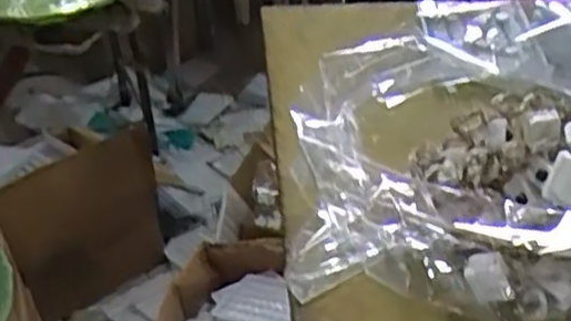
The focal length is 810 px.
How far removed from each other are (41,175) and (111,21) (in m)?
0.383

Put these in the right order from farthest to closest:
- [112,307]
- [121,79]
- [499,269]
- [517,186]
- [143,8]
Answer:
1. [121,79]
2. [143,8]
3. [112,307]
4. [517,186]
5. [499,269]

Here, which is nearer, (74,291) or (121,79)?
(74,291)

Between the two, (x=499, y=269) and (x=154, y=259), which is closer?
(x=499, y=269)

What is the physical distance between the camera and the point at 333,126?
41.7 cm

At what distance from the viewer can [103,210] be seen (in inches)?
51.00

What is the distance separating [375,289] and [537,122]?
0.445 ft

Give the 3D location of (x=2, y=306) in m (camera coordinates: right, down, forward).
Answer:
(-0.353, 0.183, 1.025)

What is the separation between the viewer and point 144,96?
6.237 ft

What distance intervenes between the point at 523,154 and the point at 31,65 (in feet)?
4.859

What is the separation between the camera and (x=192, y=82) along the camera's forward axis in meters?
2.041

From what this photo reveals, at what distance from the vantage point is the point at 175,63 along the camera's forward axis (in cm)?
213.1

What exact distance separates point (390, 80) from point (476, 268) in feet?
0.444

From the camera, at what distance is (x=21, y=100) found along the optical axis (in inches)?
75.98

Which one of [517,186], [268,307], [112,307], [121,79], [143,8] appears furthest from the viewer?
[121,79]

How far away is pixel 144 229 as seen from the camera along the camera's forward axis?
136.4cm

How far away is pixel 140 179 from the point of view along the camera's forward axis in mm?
1274

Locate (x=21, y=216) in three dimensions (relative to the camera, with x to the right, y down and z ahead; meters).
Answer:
(-0.411, 0.088, 1.285)

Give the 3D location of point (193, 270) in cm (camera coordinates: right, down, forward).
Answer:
(-12.3, 14.8, 108.4)

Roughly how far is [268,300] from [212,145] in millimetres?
757

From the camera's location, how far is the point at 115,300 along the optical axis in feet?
4.657

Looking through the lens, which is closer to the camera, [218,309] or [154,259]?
[218,309]

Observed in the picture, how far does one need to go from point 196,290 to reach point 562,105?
28.24 inches
